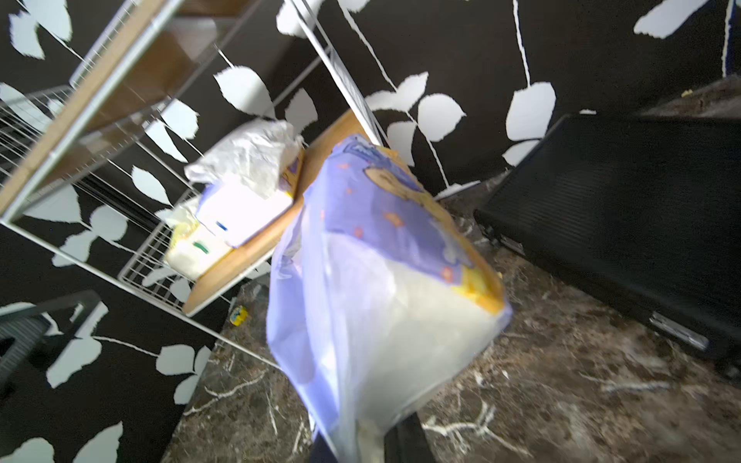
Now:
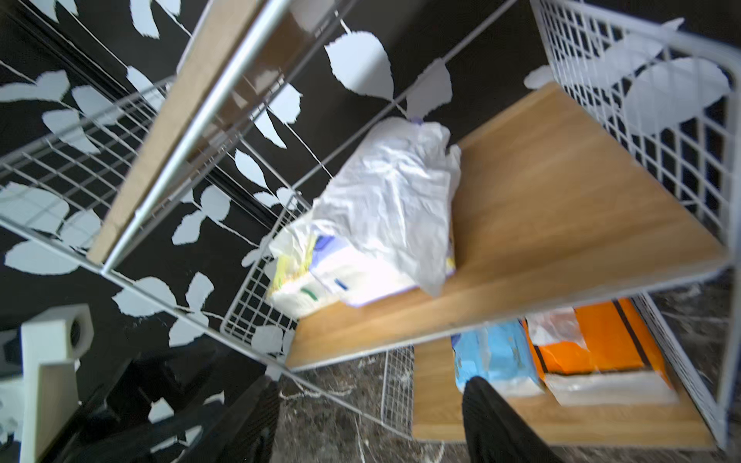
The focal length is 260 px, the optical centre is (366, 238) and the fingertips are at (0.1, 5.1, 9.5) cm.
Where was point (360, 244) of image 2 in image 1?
[219, 175]
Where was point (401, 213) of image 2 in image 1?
[248, 161]
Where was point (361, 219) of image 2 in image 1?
[222, 165]
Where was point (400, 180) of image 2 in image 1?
[251, 147]
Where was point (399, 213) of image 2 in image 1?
[247, 161]
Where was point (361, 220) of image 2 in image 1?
[222, 166]
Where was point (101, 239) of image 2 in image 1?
[11, 184]
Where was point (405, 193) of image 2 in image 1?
[253, 152]
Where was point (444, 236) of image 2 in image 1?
[275, 172]
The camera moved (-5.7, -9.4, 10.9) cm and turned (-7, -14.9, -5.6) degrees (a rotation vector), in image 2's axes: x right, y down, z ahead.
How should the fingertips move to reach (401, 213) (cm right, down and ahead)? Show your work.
In image 1: (248, 161)
Lens distortion: small, but non-square pixels can throw off triangulation
Depth by eye ≈ 14.7 cm
Right of the camera = (x - centre x) · depth / focal length = (401 - 366) · 14.7 / 260 = 2.0 cm
Down from the camera = (y - centre y) · depth / focal length = (213 - 238) · 14.7 / 260 = -1.4 cm
Offset = (right, down, depth) - fingertips = (2.0, -1.4, 14.7) - (0.1, 5.1, 9.5) = (1.9, -6.5, 5.2) cm
Is that point where the fingertips would close? no
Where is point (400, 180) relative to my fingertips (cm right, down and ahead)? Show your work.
In image 1: (251, 147)
Lens distortion: small, but non-square pixels can throw off triangulation
Depth by eye ≈ 16.2 cm
Right of the camera ≈ 2.1 cm
Down from the camera ≈ -3.3 cm
Offset = (right, down, depth) - fingertips = (2.1, -3.3, 16.2) - (0.1, 5.1, 9.5) = (2.0, -8.4, 6.7) cm
Is that point where the fingertips would close? no
